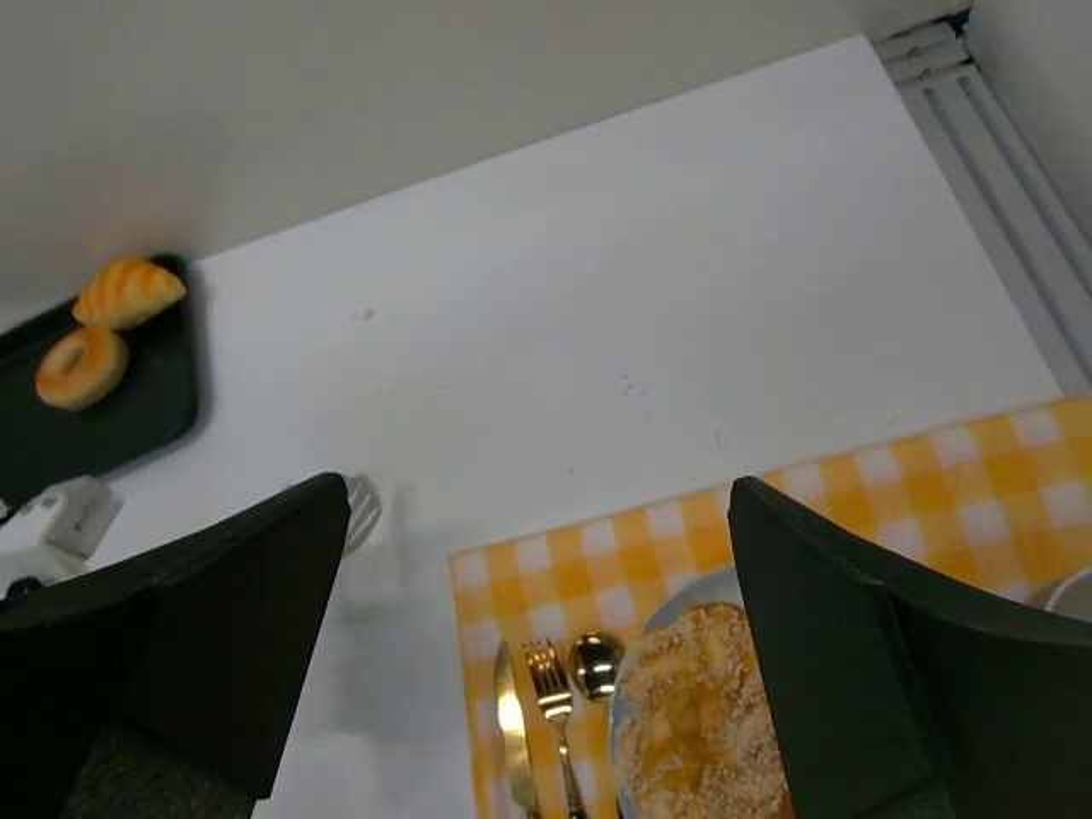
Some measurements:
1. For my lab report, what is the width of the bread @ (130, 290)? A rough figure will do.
around 0.07 m
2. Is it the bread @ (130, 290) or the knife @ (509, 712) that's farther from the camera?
the bread
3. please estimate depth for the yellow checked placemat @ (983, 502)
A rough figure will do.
around 0.43 m
